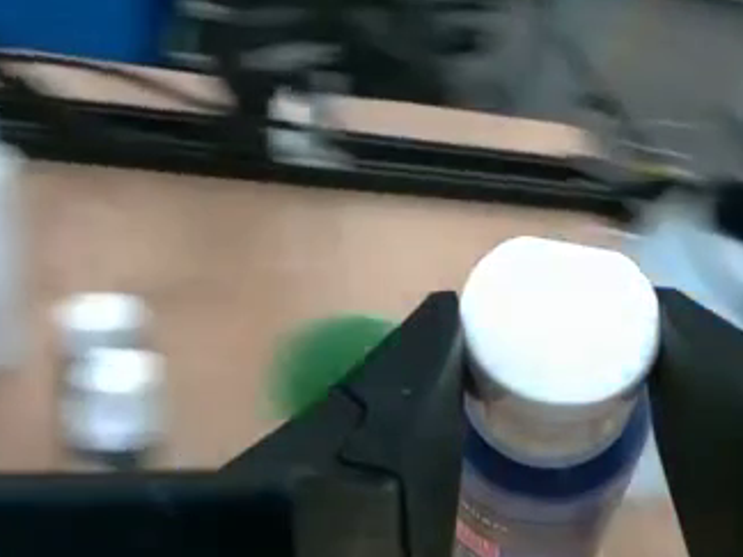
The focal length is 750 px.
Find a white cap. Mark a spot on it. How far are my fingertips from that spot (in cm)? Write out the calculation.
Where the fingertips would meet: pixel (551, 324), depth ≈ 10.9 cm
White cap: pixel (558, 301), depth ≈ 9.7 cm
Forward = object depth - fingertip depth = 9.7 - 10.9 = -1.2 cm
Right of the fingertips ≈ 0.0 cm
Down from the fingertips ≈ -0.5 cm
Straight-line distance = sqrt(forward^2 + right^2 + down^2) = sqrt((-1.2)^2 + 0.0^2 + (-0.5)^2) = 1.3 cm
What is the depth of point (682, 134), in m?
2.884
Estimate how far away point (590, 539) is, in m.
0.119
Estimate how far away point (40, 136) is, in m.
0.596
